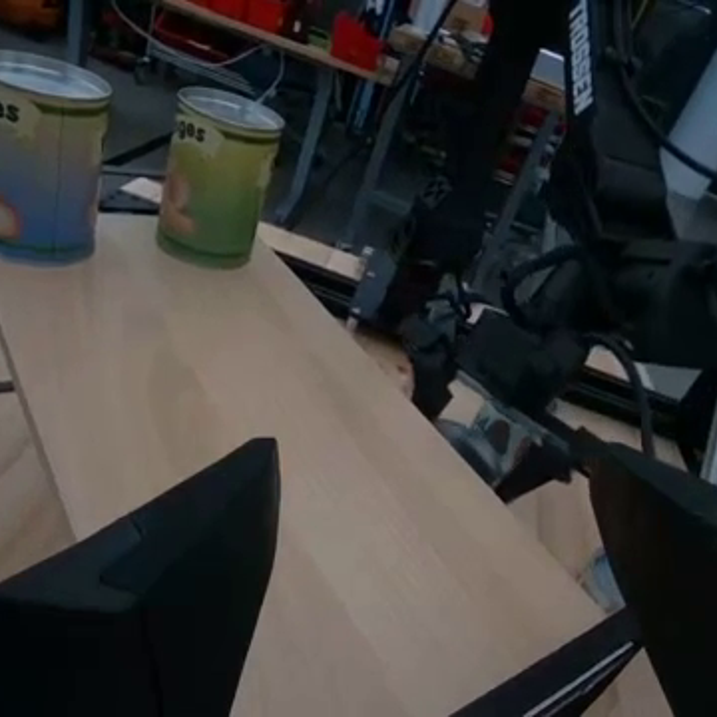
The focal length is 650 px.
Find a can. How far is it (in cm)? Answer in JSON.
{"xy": [38, 98], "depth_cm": 31.6}
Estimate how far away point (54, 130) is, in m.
0.329
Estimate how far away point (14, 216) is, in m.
0.347
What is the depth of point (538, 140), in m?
2.860
